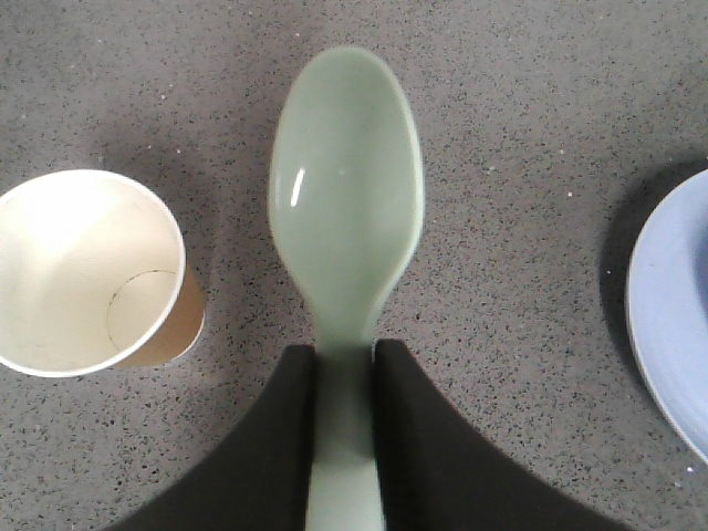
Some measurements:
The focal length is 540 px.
the surface at (226,505) range from camera: 6.3 cm
Distance (the surface at (486,89), the surface at (447,467)): 38.4 cm
the surface at (226,505) → the surface at (398,205) length: 7.6 cm
the surface at (169,342) farther than the surface at (398,205) by: 14.3 cm
depth reading for the surface at (447,467): 7.3 cm
the surface at (128,469) depth: 32.0 cm
measured distance the surface at (128,469) to the surface at (38,335): 11.5 cm
distance from camera to the surface at (38,335): 24.9 cm
